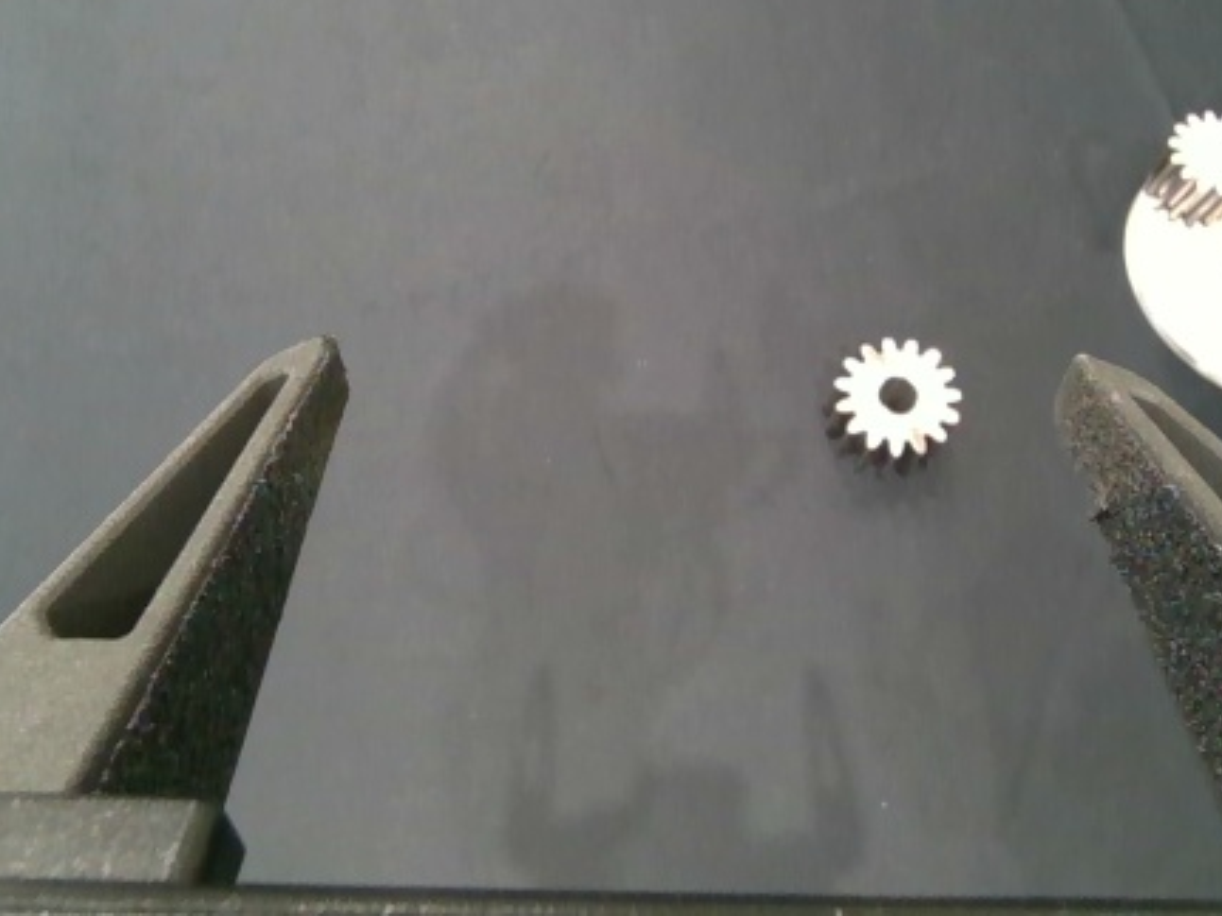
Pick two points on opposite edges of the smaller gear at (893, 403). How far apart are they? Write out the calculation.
True size ≈ 4.6 cm
Endpoints: (841, 397), (956, 411)
Size in pixels = √((956 − 841)² + (411 − 397)²) = 116 px
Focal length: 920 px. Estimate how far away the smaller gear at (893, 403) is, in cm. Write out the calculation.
Depth = focal length × true size ÷ size in pixels = 920 × 4.6 ÷ 116 = 36.5 cm
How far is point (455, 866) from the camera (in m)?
0.35
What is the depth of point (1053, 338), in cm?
40.7
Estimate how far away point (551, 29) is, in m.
0.47
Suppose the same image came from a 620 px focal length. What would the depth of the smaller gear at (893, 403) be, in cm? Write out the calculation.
Depth = focal length × true size ÷ size in pixels = 620 × 4.6 ÷ 116 = 24.6 cm
